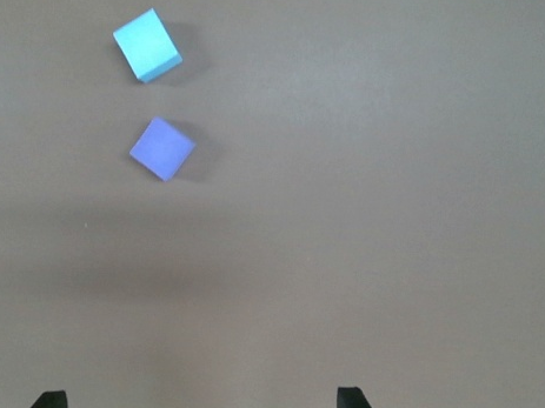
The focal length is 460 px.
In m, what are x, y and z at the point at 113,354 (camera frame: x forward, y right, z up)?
(0.679, -0.248, -0.235)

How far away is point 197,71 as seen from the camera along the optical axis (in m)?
0.626

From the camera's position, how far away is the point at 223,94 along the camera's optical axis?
0.633 metres

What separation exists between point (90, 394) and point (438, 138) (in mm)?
655

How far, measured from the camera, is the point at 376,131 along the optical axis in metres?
0.654

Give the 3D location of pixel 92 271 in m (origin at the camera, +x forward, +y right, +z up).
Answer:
(0.657, -0.270, -0.100)

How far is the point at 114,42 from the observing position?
0.612m

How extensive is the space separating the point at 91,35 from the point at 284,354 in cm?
53.9

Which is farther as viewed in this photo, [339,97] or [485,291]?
[485,291]

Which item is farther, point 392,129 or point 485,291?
point 485,291

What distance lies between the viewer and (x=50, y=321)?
2.181ft

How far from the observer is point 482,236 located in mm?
688

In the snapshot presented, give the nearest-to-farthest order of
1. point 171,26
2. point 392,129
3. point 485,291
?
point 171,26 < point 392,129 < point 485,291

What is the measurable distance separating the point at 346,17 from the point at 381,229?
29.7 cm

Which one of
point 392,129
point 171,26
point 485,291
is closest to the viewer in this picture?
point 171,26

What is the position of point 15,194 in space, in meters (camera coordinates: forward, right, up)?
(0.633, -0.373, 0.014)

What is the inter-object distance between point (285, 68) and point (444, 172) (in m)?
0.267

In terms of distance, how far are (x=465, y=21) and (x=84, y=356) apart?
2.399ft

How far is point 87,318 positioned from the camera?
66.7cm

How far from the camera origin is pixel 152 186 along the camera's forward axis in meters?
0.645

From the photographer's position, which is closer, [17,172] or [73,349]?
[17,172]

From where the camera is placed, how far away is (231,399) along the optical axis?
0.703m

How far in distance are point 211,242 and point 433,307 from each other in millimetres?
349
